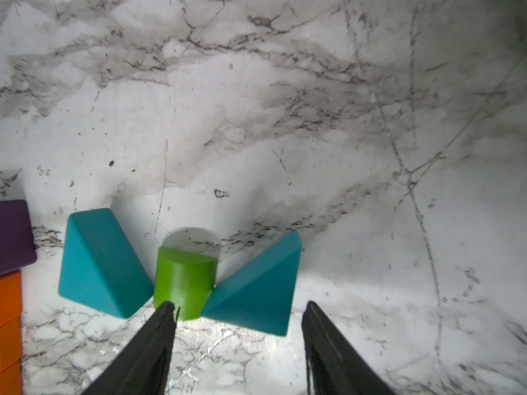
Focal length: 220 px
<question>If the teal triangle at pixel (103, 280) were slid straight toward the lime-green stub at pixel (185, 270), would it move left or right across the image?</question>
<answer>right</answer>
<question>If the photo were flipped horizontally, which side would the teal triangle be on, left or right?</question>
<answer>right</answer>
